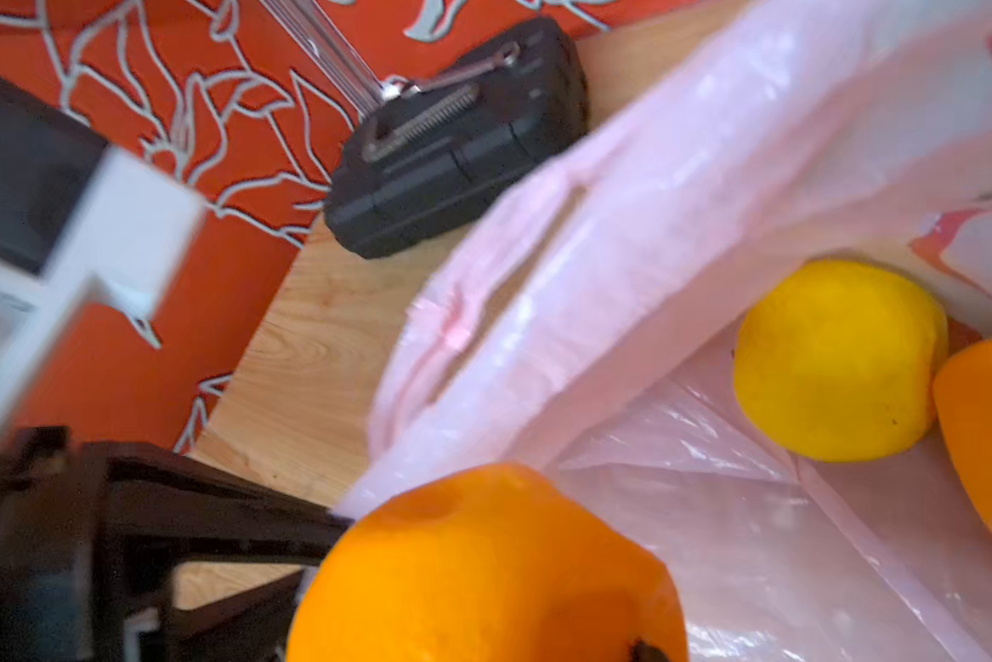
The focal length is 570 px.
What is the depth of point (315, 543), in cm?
16.0
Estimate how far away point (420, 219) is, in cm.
49.6
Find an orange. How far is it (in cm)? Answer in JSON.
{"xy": [470, 653], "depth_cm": 6.9}
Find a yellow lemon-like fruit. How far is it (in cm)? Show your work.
Location: (836, 357)
Edge pixels: (817, 460), (861, 261)
Size in pixels = √((861 − 817)² + (460 − 261)²) = 204 px
Actual size ≈ 7.6 cm
Depth = focal length × actual size / size in pixels = 570 × 7.6 / 204 = 21.2 cm
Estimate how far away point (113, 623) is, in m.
0.125
